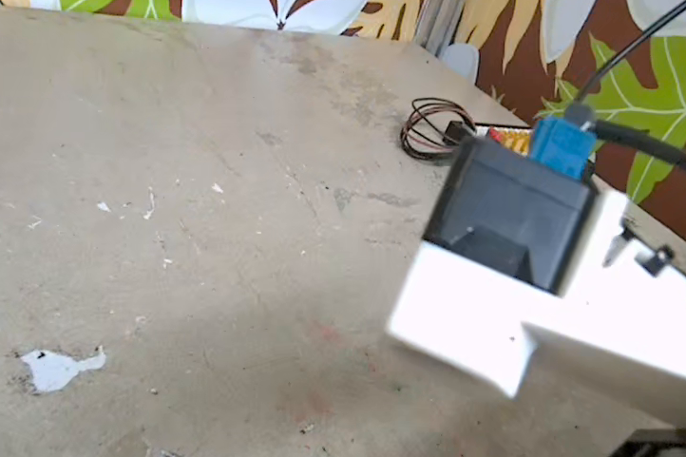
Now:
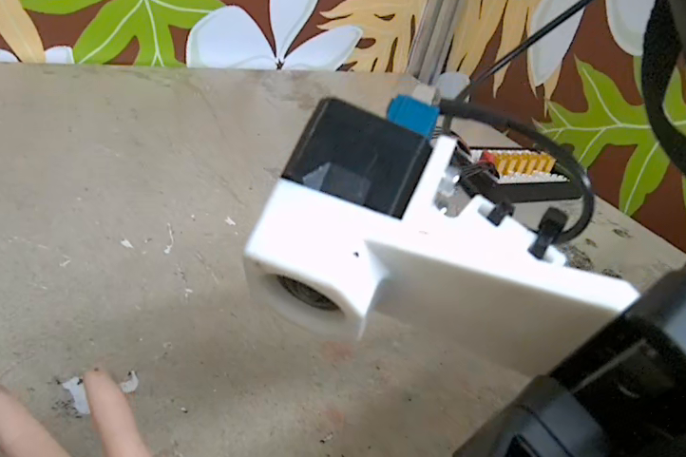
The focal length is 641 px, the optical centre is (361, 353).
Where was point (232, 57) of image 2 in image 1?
[230, 14]
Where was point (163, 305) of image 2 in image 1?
[139, 275]
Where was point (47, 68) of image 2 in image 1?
[29, 13]
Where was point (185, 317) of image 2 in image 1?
[162, 290]
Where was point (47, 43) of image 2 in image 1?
out of view
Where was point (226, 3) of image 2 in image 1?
out of view
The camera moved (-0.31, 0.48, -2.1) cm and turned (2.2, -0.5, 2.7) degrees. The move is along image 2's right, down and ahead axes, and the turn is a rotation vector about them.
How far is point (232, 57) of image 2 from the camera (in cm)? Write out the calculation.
Same point in image 1: (230, 14)
Lens distortion: small, but non-square pixels can throw off triangulation
Depth ≈ 66.0 cm
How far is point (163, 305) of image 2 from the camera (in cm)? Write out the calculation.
Same point in image 1: (139, 275)
Lens distortion: small
With the camera's turn undone = (139, 275) rotated by (-2.2, 0.5, -2.7) degrees = (143, 310)
Parallax in x = 143 - 163 = -20 px
Pixels from centre = 143 - 361 = -218 px
Depth = (focal length * move right - pixels from centre * move ahead) / parallax = (641 * (-0.31) - (-218) * (-2.1)) / (-20) = (-198.71 - 457.8) / (-20) = -656.51 / (-20) = 32.8 cm
